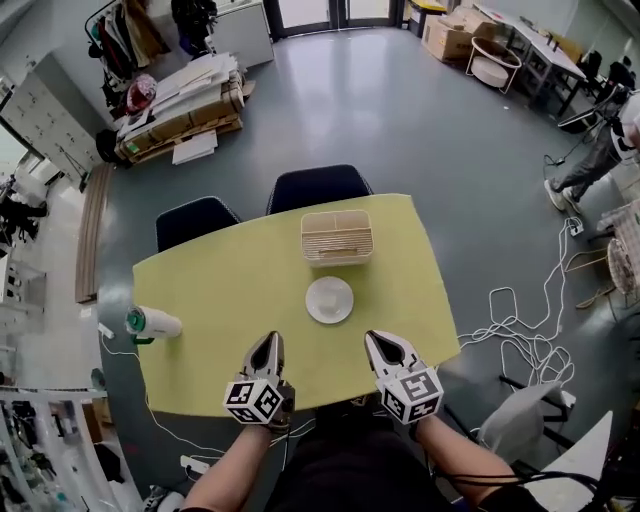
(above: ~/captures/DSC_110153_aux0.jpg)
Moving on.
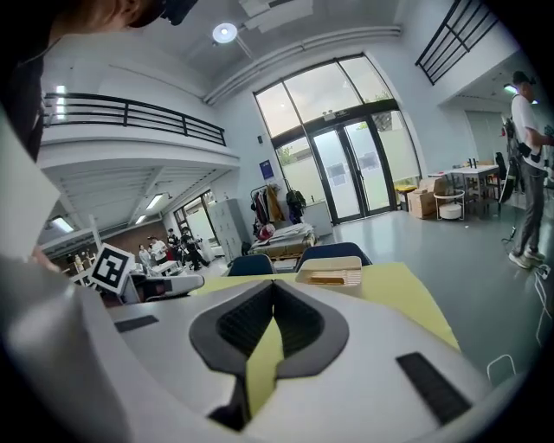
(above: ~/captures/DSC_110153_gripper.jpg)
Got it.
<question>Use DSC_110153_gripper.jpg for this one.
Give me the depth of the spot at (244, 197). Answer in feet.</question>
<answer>12.3 feet</answer>
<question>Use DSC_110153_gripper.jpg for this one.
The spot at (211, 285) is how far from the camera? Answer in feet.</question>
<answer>2.5 feet</answer>
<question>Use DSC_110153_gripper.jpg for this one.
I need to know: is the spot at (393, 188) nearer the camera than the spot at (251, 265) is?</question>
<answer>nope</answer>
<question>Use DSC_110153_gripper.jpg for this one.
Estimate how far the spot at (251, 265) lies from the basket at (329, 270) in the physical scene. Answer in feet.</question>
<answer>1.9 feet</answer>
